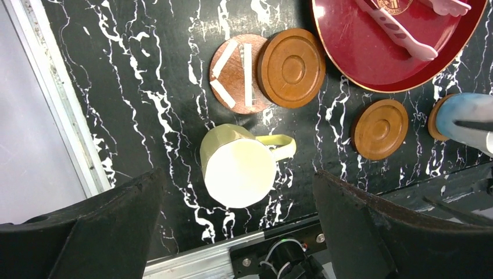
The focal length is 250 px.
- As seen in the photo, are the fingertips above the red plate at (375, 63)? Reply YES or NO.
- NO.
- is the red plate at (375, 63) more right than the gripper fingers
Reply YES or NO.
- YES.
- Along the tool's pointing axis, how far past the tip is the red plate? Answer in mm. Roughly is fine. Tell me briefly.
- Approx. 271 mm.
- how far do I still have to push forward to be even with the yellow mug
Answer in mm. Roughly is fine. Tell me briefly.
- 78 mm forward.
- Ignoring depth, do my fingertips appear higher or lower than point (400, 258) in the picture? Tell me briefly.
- In the picture, the fingertips appear higher than point (400, 258).
